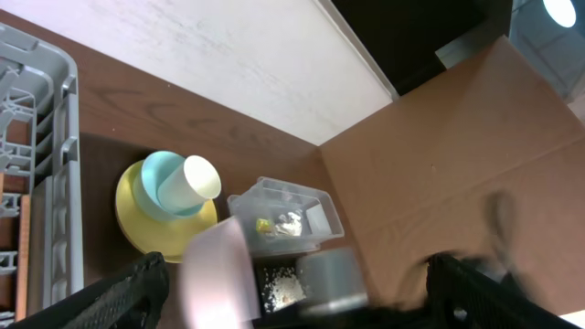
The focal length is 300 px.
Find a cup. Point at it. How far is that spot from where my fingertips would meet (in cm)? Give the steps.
Where the fingertips would meet: at (291, 270), depth ≈ 9.5 cm
Cup: at (192, 185), depth ≈ 45.1 cm
Ahead = object depth - fingertip depth = 45.1 - 9.5 = 35.6 cm
Right of the fingertips ≈ -15.4 cm
Down from the fingertips ≈ -0.2 cm
Total distance = sqrt(ahead^2 + right^2 + down^2) = sqrt(35.6^2 + (-15.4)^2 + (-0.2)^2) = 38.8 cm
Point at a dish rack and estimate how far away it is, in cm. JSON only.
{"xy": [39, 99], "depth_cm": 39.6}
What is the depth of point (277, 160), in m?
0.917
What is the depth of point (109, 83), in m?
0.537
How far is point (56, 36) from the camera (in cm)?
49.7
